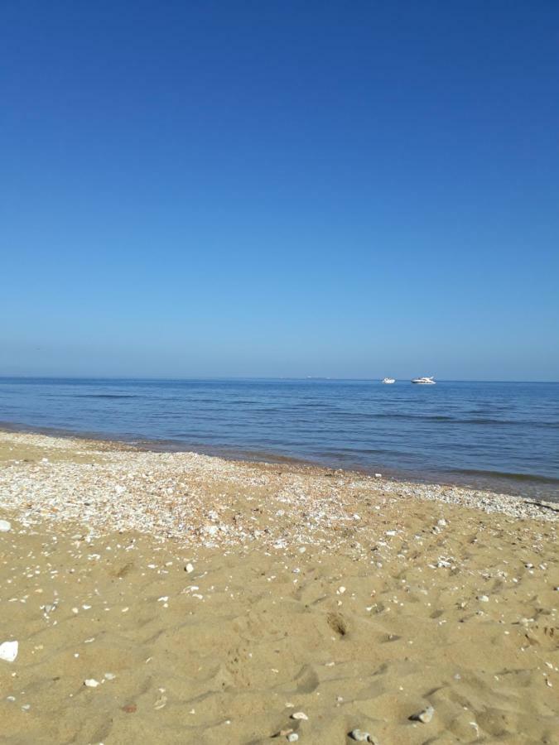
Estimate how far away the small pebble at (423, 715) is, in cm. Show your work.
Opposite edges: (409, 720), (433, 708)
Real size ≈ 22.2 cm
Apparent size = √((433 − 409)² + (720 − 708)²) = 27 px
Focal length ≈ 440 px
Depth = focal length × real size ÷ apparent size = 440 × 22.2 ÷ 27 = 361.8 cm
